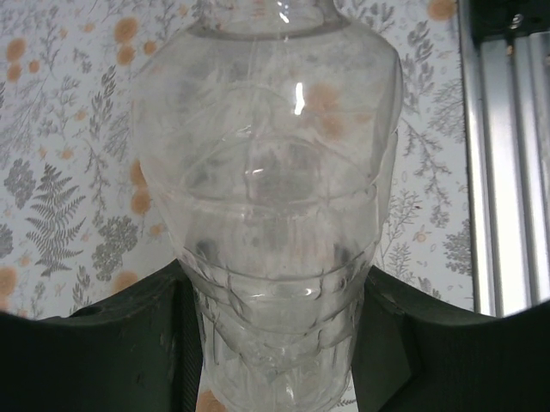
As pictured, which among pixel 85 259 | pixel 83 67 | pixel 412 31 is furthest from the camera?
pixel 83 67

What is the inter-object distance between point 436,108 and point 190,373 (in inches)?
13.84

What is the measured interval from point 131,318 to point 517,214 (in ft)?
1.184

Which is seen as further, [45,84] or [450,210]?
[45,84]

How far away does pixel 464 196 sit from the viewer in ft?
1.083

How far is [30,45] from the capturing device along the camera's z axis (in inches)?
20.48

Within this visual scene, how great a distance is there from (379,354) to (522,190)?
32.3 centimetres

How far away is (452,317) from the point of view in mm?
68

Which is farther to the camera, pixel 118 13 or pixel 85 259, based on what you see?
pixel 118 13

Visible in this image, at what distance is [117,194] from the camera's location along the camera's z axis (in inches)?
17.07

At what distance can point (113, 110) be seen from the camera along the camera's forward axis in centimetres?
45.7

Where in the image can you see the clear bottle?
(267,189)

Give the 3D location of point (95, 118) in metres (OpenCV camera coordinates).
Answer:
(-0.244, -0.122, 0.463)

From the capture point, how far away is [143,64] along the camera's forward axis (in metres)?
0.456

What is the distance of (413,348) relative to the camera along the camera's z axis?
6.0 cm

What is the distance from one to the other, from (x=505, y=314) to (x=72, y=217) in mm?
507

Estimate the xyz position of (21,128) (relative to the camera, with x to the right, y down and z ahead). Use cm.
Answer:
(-37.2, -11.7, 49.6)

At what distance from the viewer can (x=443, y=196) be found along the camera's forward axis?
0.335m
